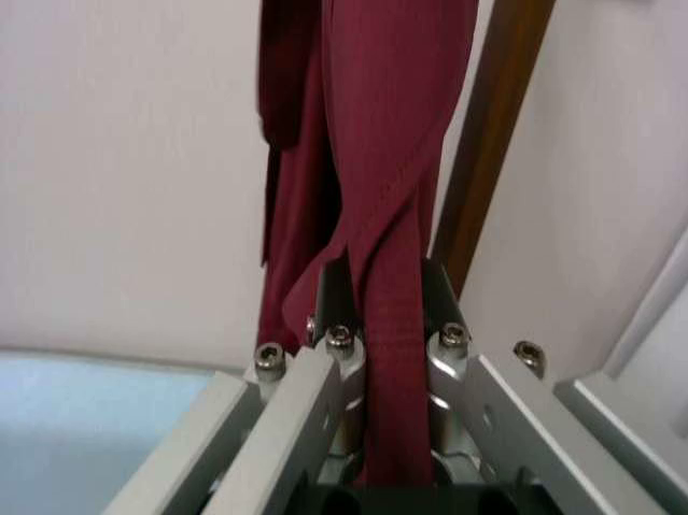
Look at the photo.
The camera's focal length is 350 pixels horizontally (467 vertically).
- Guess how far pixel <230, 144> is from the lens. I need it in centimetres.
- 48 centimetres.
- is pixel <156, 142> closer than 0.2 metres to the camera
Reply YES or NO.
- NO.
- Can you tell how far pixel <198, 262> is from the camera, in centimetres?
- 56 centimetres.
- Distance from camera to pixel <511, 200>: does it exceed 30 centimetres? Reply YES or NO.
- YES.
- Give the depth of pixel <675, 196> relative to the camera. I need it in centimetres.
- 63 centimetres.
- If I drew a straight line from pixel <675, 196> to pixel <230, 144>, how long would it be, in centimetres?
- 77 centimetres.
